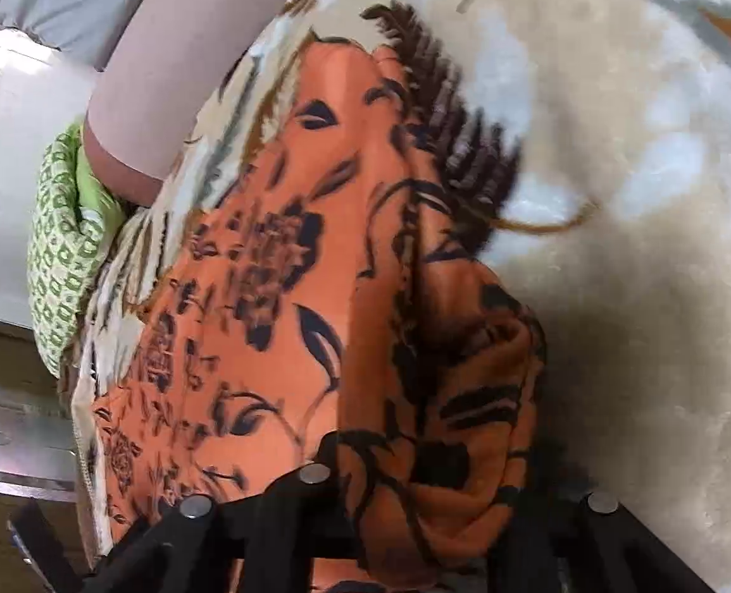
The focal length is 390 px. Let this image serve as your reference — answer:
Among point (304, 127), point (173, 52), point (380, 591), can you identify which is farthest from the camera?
point (173, 52)

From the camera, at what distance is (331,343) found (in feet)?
0.42

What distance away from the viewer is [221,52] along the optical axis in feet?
1.47

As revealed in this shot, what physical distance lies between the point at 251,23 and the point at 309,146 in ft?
1.36

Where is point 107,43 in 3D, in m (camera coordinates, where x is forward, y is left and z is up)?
(0.474, 0.476, 0.448)

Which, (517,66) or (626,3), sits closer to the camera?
(626,3)

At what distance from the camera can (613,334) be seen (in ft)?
0.29

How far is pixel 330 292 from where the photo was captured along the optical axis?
0.13 metres

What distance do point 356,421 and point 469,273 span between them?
0.05 metres

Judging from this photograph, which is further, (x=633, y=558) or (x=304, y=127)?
(x=304, y=127)

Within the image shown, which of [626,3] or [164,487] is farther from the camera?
[164,487]

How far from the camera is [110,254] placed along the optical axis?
59.4cm

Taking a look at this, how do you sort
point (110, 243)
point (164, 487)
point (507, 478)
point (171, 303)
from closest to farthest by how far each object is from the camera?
point (507, 478), point (164, 487), point (171, 303), point (110, 243)

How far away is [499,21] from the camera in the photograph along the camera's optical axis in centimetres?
13.9

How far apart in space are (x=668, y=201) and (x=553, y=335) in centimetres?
5.2

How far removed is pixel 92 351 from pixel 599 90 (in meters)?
0.83

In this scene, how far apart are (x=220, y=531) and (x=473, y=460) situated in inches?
2.31

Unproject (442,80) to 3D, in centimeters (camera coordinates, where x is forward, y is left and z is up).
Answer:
(15.9, -3.4, 10.0)

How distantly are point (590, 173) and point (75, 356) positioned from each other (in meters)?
0.89

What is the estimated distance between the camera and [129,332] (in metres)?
0.47

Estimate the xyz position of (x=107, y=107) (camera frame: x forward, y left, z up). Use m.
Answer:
(0.488, 0.435, 0.310)

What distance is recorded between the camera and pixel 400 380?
9.1cm

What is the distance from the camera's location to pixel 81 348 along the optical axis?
2.092ft
